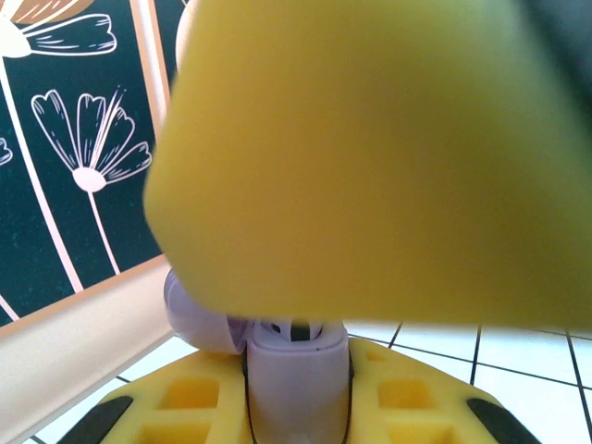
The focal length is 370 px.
- farther of the point at [559, 429] and the point at [130, 222]: the point at [130, 222]
- the point at [198, 417] distance to camera: 2.5 in
- the point at [122, 369] depth estimate: 18.9 in
- the point at [558, 413] camera depth: 13.9 in
